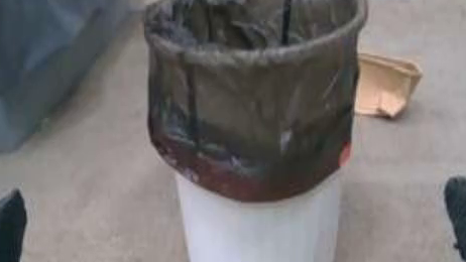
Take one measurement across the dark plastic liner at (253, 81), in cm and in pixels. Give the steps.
Physical size ≈ 20.0 cm
Edge pixels: (149, 68), (353, 94)
Apparent size = √((353 − 149)² + (94 − 68)²) = 206 px
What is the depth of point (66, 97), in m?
1.201
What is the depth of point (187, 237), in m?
0.621
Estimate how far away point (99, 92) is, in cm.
119.6
